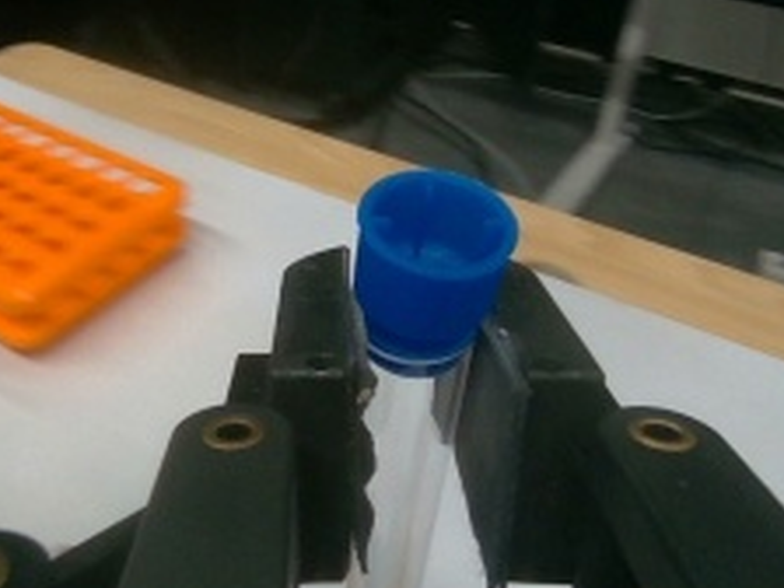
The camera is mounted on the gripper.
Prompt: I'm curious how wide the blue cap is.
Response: 0.5 inches

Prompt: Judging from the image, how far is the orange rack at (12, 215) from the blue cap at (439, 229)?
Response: 14.6 inches

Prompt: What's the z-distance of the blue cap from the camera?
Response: 2.9 inches

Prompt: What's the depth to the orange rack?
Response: 15.7 inches

